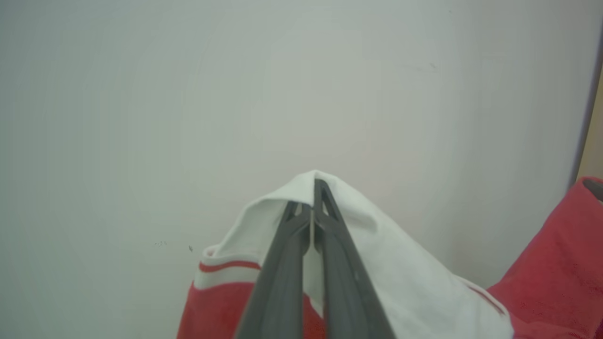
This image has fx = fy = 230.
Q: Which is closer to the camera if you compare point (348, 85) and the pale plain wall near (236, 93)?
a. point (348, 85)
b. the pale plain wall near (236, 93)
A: b
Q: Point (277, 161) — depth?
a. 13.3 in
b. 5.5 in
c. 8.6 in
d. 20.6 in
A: a
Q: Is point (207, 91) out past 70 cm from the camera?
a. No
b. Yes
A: a
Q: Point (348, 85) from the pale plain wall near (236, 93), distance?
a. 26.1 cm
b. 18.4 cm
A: b
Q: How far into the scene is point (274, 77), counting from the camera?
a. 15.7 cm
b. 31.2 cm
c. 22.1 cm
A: b
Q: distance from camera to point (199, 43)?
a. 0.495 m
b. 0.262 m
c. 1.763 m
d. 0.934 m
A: b
